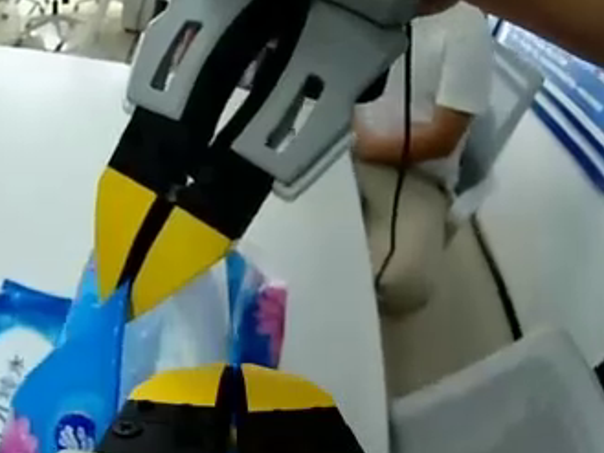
Not the pixel distance, the real one: how far is the point at <417, 127> from the point at <472, 173>?
32.1 cm

Can you tell how far the point at <342, 182> is from the camera?
51.5 cm

Tell me the distance from the camera to the point at <472, 173>.
107.5 cm

Between the point at <417, 127> and the point at <0, 243>, which is further from where the shot was taken?
The point at <417, 127>

